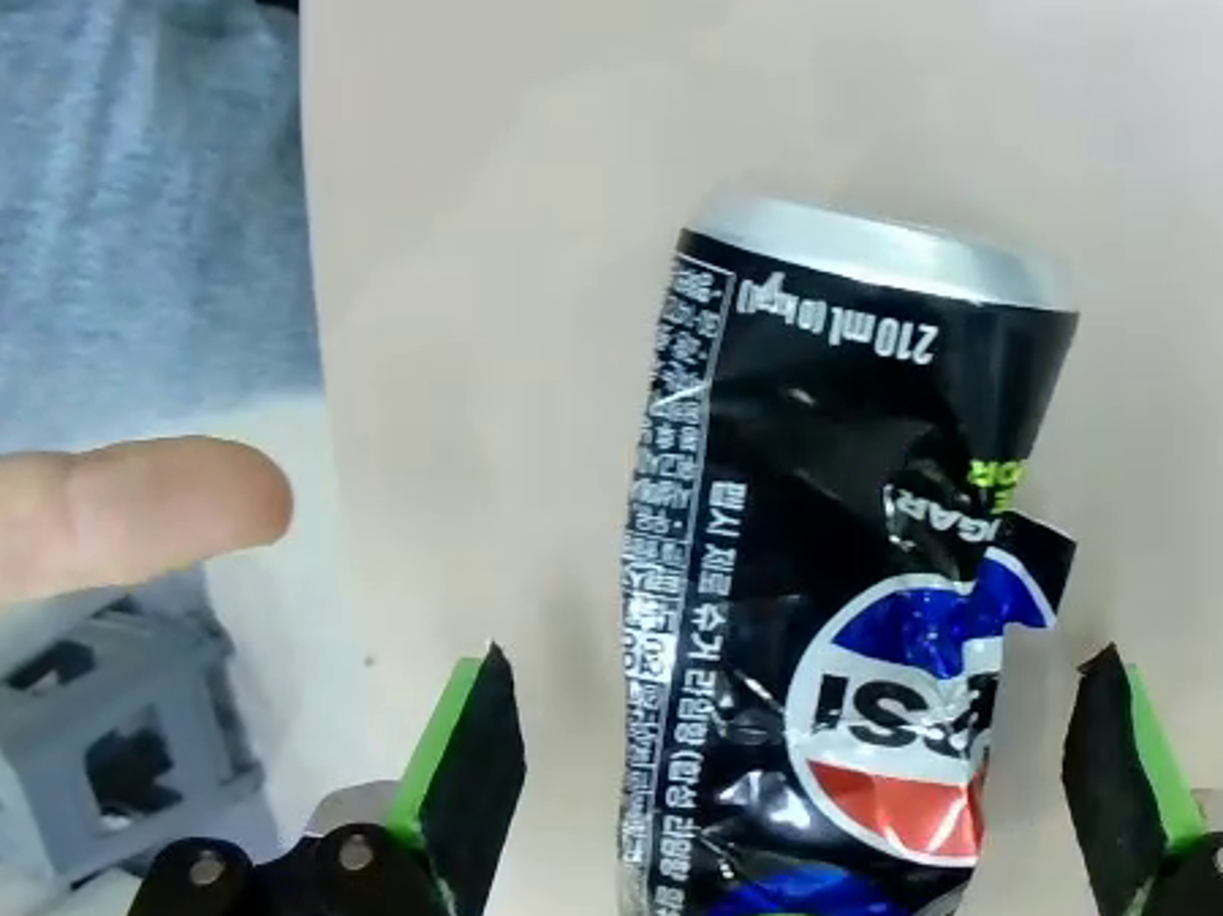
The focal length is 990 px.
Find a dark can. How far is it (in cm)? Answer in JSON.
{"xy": [832, 566], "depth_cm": 10.7}
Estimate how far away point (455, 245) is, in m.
0.17
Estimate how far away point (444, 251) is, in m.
0.17
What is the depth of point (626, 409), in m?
0.16
